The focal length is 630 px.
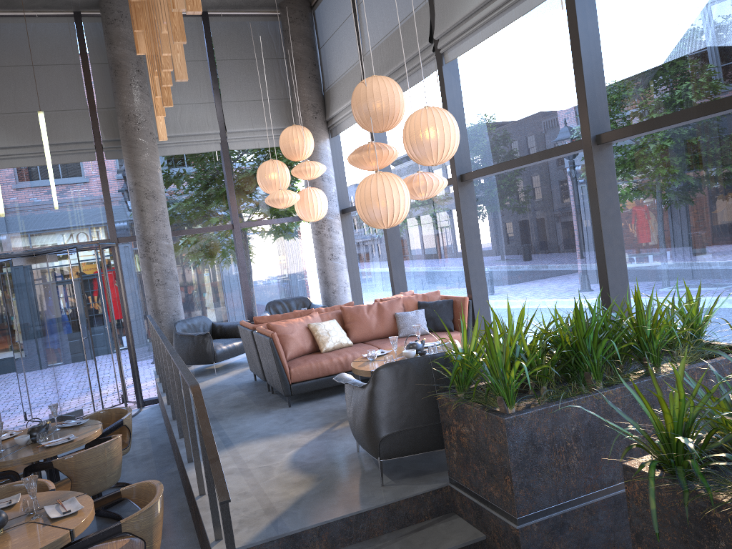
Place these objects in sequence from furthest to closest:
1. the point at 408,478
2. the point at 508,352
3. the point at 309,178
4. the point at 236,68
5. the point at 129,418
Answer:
the point at 236,68
the point at 309,178
the point at 129,418
the point at 408,478
the point at 508,352

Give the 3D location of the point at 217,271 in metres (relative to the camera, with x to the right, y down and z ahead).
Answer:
(-2.37, -0.05, 10.14)

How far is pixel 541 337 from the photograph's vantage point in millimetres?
3653

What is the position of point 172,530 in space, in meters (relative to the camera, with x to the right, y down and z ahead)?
(-1.51, 2.00, 4.95)

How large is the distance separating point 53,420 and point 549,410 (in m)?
8.07

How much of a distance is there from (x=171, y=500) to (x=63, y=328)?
169 inches

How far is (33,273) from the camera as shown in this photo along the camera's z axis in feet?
29.5

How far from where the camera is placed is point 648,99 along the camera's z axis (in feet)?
14.8

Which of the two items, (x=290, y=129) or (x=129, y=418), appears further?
(x=290, y=129)

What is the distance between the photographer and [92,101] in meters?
9.29

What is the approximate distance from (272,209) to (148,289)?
3.16 m

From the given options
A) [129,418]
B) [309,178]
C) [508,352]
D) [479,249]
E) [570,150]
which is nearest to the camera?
[508,352]

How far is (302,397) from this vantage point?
253 inches

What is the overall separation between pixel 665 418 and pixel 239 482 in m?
2.92

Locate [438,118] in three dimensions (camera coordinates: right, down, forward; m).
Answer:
(0.57, -1.23, 5.01)

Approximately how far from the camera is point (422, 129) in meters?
5.00

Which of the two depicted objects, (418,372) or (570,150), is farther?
(570,150)

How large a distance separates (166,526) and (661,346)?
391cm

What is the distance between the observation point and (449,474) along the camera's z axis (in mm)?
3735

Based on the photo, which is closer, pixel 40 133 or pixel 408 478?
pixel 408 478

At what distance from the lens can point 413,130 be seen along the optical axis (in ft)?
16.5

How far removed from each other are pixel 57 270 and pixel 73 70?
2944 millimetres

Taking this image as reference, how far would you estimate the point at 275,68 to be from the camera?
10280 millimetres
